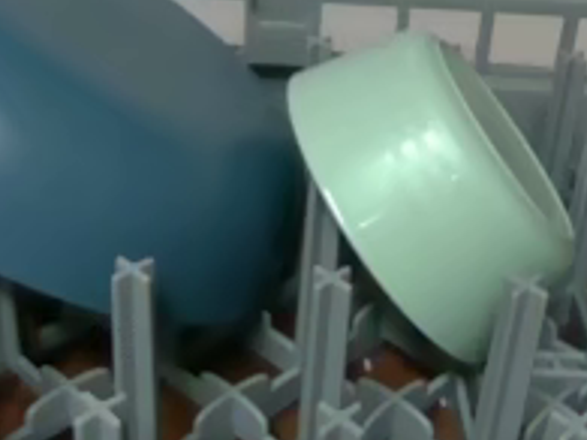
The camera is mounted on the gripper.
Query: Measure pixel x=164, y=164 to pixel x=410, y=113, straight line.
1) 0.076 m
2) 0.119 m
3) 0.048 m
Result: 1) 0.076 m
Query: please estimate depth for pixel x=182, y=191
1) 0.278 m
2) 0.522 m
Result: 1) 0.278 m
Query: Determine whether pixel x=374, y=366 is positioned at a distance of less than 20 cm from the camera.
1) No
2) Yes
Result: 1) No
